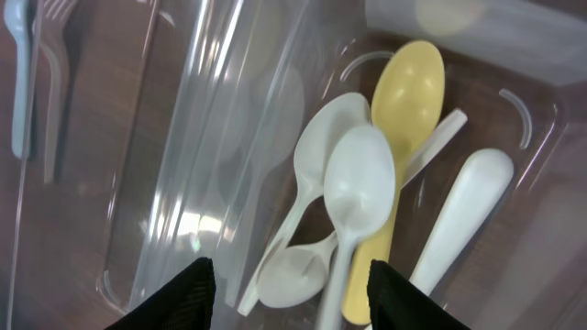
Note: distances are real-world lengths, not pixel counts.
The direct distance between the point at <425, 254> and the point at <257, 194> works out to 4.2 in.
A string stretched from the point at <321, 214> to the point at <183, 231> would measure 4.3 in.
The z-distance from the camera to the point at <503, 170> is 5.5 in.
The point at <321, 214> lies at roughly 7.3 in from the camera.
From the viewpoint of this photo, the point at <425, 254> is 6.2 in away.
